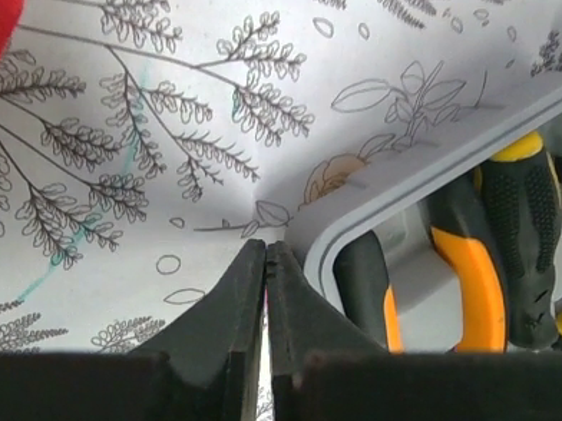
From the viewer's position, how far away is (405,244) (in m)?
0.177

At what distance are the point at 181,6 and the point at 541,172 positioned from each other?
11.2cm

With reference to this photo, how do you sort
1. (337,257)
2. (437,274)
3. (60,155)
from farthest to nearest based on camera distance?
(437,274) > (337,257) > (60,155)

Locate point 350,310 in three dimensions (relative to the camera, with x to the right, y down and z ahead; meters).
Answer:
(0.019, 0.027, 0.153)

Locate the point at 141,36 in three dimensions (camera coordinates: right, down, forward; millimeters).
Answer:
(-32, -39, 124)

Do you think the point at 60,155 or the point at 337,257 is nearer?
the point at 60,155

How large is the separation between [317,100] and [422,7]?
4.2 cm

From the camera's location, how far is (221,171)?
5.67 inches

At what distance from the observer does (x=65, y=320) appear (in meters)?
0.137

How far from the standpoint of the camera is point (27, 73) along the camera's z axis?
115 millimetres

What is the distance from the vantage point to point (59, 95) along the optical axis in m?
0.120

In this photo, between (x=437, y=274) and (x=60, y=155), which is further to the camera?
(x=437, y=274)

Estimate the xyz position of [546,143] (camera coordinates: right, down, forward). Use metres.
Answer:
(0.090, -0.023, 0.187)

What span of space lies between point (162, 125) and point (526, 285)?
12.5 centimetres

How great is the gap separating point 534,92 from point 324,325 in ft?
0.383

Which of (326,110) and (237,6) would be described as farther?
(326,110)

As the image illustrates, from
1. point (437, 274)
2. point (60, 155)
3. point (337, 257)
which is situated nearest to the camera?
point (60, 155)

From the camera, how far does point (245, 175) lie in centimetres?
14.8

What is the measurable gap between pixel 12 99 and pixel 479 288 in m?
0.138

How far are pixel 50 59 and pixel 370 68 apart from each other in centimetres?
8.4

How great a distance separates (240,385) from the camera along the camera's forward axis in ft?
0.213

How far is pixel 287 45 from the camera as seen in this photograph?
141 mm

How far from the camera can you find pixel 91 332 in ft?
0.465
